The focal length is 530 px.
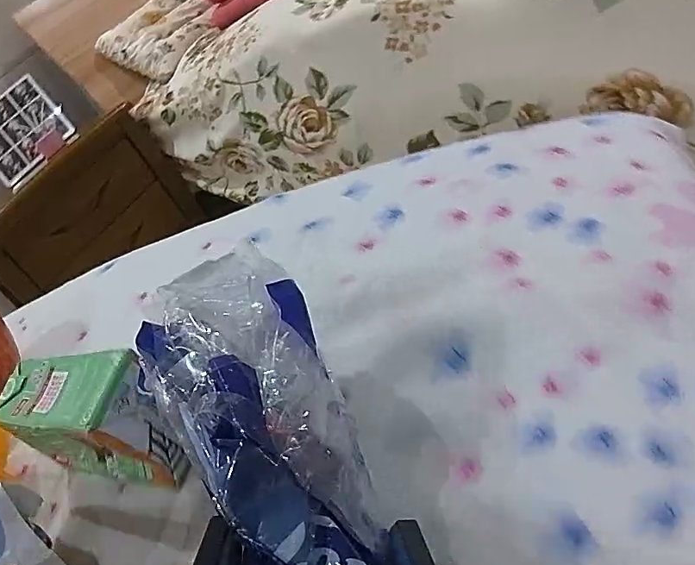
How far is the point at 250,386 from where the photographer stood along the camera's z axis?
0.372 ft

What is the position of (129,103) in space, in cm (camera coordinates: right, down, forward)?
(-54.5, -48.8, 125.1)

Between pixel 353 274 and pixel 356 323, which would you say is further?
pixel 353 274

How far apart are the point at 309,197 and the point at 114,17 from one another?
4.907 feet

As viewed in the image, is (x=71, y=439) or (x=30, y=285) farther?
(x=30, y=285)

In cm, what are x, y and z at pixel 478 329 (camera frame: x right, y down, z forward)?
(4.2, 1.4, 16.6)

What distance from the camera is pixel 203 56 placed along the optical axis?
3.817ft

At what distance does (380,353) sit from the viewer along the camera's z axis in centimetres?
17.5

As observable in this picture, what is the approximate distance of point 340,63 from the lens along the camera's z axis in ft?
2.916

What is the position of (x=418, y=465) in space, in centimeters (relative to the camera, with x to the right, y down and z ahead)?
(2.0, 4.9, 13.7)

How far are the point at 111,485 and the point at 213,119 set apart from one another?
1.094m

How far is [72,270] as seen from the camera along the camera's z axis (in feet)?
3.848

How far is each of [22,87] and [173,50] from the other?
0.429 meters

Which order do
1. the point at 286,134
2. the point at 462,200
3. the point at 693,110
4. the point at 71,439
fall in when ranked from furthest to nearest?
the point at 286,134 > the point at 693,110 > the point at 462,200 > the point at 71,439

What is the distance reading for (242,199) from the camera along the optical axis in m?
1.285

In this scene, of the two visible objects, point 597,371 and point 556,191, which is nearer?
point 597,371

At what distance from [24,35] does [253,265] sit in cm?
168.8

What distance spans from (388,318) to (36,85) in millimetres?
1464

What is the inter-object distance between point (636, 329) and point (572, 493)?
54 millimetres

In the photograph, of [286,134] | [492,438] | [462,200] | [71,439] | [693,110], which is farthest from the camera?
[286,134]

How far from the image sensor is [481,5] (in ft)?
2.256

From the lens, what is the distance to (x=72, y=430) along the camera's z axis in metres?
0.153

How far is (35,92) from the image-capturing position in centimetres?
122.1
